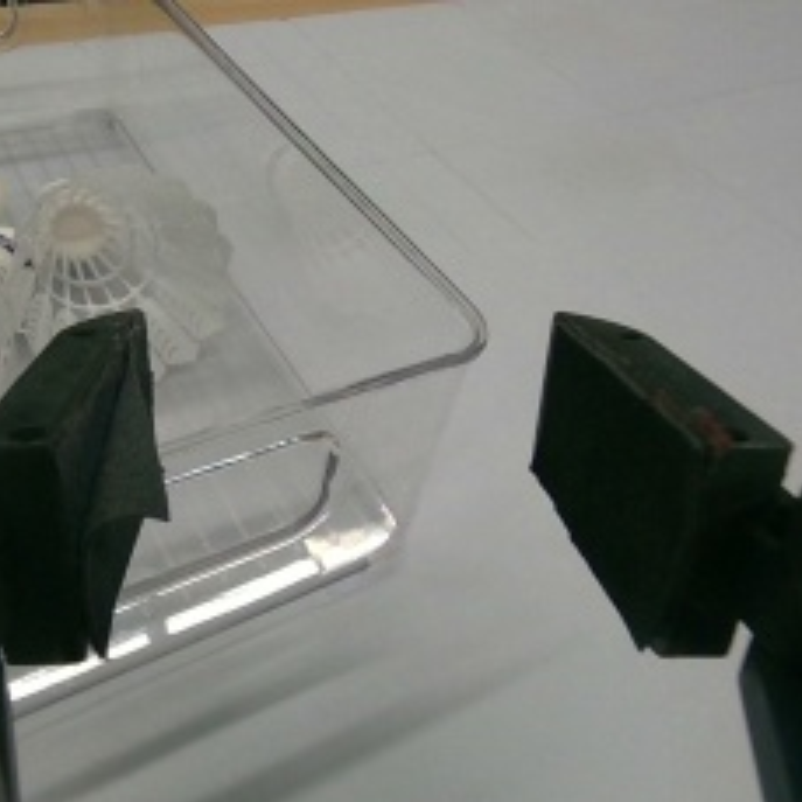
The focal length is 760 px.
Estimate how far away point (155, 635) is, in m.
0.18
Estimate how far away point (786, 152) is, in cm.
39.1
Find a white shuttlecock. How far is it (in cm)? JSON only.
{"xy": [124, 246], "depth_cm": 24.5}
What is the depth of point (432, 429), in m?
0.16
